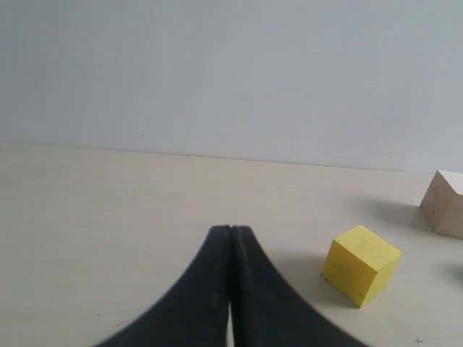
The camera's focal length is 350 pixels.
gripper aperture needed for the yellow cube near x=360, y=263?

About 8.1 cm.

checking depth order, the small cube near x=441, y=206 or the yellow cube near x=360, y=263 nearer the camera?

The yellow cube.

